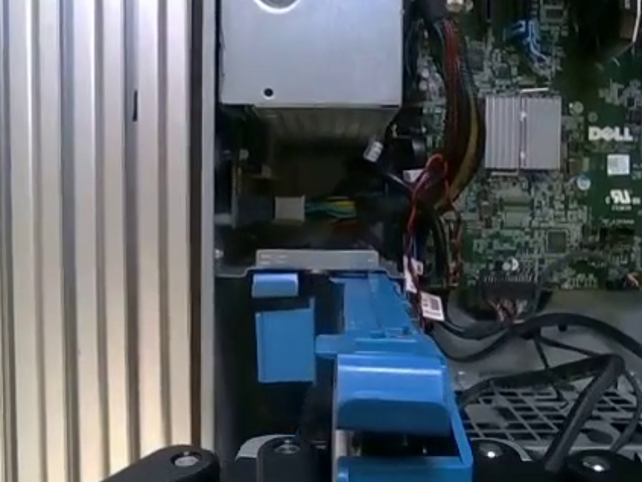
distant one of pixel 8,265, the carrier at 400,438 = pixel 8,265
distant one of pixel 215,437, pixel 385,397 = pixel 215,437
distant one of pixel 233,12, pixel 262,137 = pixel 262,137
